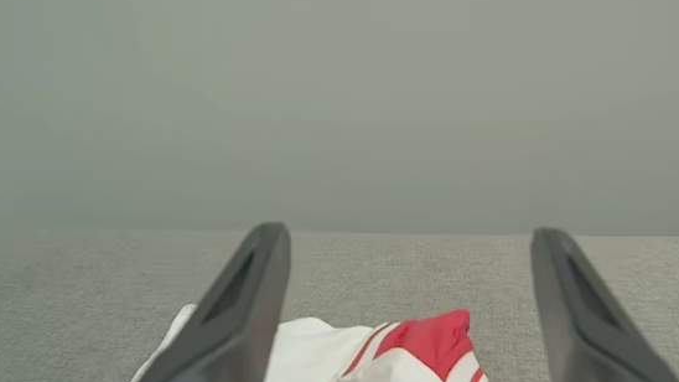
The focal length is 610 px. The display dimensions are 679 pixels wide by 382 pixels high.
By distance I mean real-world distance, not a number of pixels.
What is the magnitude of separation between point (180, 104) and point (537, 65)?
0.39 m

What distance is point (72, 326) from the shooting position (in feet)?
1.23

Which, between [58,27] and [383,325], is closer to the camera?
[383,325]

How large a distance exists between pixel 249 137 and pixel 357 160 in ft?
0.41

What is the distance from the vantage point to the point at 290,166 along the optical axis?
0.71 meters

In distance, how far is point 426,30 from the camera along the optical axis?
600mm

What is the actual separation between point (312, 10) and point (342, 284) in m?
0.33

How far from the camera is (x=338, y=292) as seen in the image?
38.8 centimetres

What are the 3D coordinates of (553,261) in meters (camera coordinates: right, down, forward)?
(0.035, 0.011, 0.096)

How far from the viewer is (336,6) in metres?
0.61

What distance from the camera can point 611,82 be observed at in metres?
0.58

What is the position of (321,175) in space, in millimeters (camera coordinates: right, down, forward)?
(-20, -18, 705)

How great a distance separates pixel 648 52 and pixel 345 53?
0.980 ft

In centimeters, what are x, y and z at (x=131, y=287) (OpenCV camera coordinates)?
(-13.7, 6.4, 41.5)

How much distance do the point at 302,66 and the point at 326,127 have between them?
0.07 metres

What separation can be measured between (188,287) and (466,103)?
1.155 ft

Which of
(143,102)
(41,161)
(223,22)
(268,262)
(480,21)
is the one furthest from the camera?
(41,161)

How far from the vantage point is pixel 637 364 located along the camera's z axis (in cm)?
7.6

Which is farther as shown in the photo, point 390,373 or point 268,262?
point 390,373

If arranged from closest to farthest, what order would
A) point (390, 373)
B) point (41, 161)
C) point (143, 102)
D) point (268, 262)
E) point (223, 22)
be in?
point (268, 262), point (390, 373), point (223, 22), point (143, 102), point (41, 161)

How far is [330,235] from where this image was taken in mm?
473

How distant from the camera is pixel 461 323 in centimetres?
29.6

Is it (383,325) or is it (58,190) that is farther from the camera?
(58,190)
